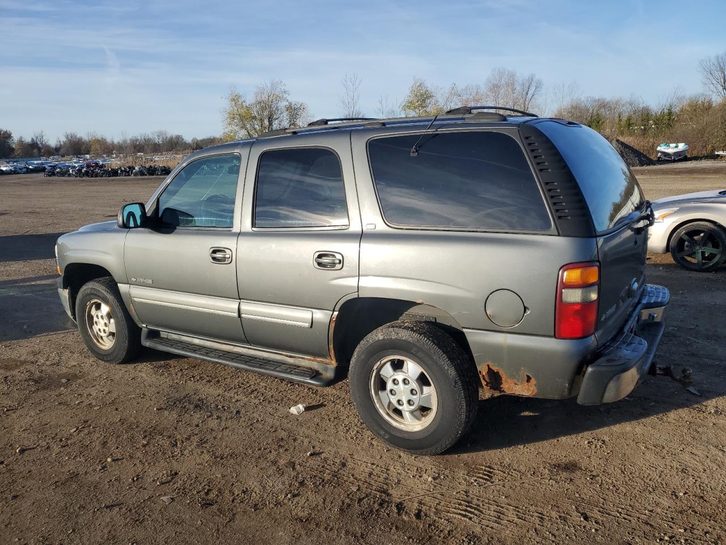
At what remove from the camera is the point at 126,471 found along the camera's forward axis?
3600 millimetres

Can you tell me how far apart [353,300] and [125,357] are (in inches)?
103

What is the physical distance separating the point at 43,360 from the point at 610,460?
498cm

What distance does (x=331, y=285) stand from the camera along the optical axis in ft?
12.6

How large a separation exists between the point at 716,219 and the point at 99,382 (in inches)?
300

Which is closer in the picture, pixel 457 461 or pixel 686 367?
pixel 457 461

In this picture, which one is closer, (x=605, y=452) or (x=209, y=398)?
(x=605, y=452)

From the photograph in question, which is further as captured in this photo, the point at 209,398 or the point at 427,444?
the point at 209,398

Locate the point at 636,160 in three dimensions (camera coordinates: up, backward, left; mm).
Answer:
(7285, -38719, -17851)

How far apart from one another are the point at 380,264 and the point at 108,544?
2075 millimetres

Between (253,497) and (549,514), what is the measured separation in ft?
5.19

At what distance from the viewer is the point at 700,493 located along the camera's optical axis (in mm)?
3162

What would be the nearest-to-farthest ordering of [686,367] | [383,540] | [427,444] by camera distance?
[383,540] → [427,444] → [686,367]

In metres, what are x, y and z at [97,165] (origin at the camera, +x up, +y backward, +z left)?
(11.89, -65.88, 29.55)

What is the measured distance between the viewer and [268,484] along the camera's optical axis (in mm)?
3414

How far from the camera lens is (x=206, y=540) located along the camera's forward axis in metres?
2.94

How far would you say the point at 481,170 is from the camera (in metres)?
3.41

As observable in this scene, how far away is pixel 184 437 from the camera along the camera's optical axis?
4.01 m

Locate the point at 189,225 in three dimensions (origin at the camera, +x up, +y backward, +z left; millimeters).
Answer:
(372, -4703, 1380)

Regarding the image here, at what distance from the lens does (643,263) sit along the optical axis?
4.23 meters

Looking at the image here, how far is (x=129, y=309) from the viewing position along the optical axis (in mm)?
5109

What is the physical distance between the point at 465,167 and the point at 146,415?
2.91 meters

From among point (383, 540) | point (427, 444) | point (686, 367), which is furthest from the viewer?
point (686, 367)
